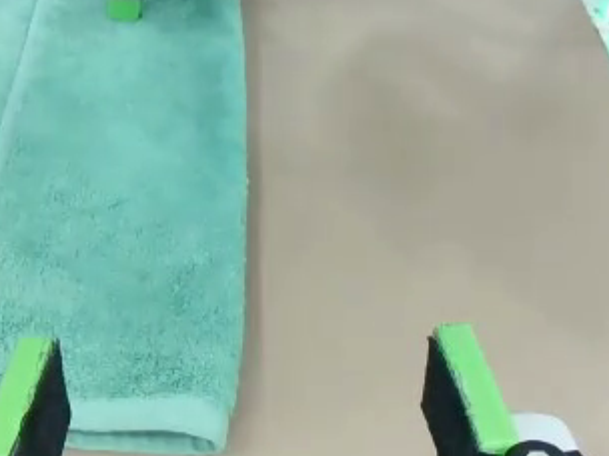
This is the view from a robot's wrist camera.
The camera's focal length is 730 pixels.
> What's the depth to the spot at pixel [281, 321]?
0.398 metres
> Which lies at a shorter distance from the camera: the spot at pixel [373, 455] or the spot at pixel [359, 185]?
the spot at pixel [373, 455]
> How much distance separates the camera from the spot at pixel [409, 131]?
0.483 metres
> Please tell me the depth of the spot at pixel [515, 209] as seen from the camera.
0.465 metres
> Give the depth of the spot at pixel [131, 363] relative to the camera.
0.370 metres
> Guess how far the spot at pixel [97, 453] is from the lens.
0.343 metres
> Can you measure the spot at pixel [281, 321] to the spot at pixel [97, 453]?
0.122 metres
